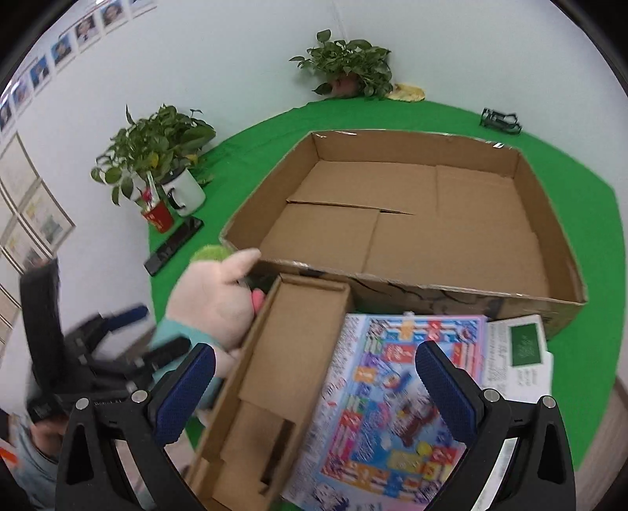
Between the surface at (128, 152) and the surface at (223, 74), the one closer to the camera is the surface at (128, 152).
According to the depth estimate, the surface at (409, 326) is 215 mm from the camera.
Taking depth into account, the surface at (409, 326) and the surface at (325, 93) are 1465 mm apart.
